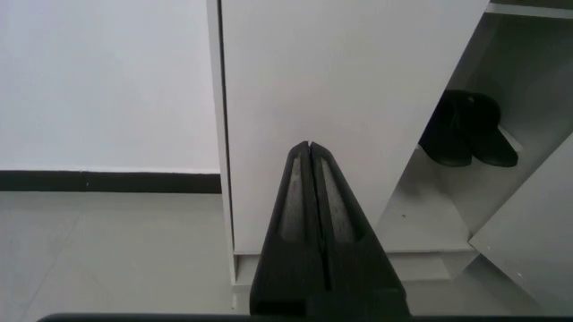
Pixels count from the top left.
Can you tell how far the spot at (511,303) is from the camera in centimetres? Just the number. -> 45.3
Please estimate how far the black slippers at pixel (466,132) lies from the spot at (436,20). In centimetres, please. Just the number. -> 19.4
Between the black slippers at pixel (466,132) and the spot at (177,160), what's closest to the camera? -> black slippers at pixel (466,132)
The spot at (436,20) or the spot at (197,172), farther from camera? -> spot at (197,172)
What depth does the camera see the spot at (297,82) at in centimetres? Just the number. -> 20.6
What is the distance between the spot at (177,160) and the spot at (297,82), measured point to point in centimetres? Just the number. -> 36.2
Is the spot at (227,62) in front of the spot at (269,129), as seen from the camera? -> Yes
